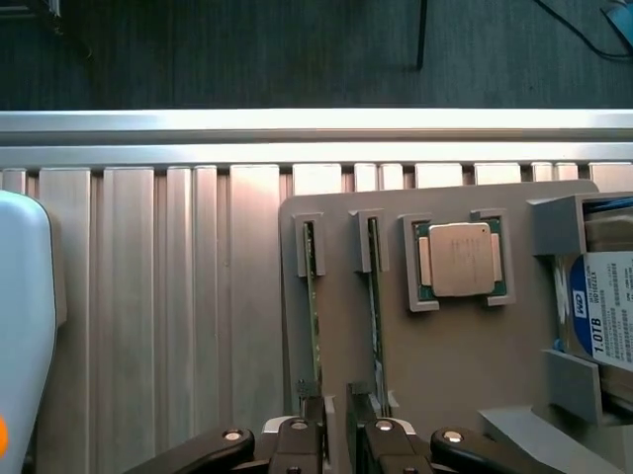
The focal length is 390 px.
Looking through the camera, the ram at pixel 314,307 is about 22.1 cm away.
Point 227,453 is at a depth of 9.3 cm.
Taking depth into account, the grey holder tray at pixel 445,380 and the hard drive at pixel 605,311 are 9.5 cm apart.
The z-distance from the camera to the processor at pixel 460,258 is 23.0 cm.
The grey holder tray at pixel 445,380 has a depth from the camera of 24.0 cm.
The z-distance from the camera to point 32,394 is 20.1 cm.
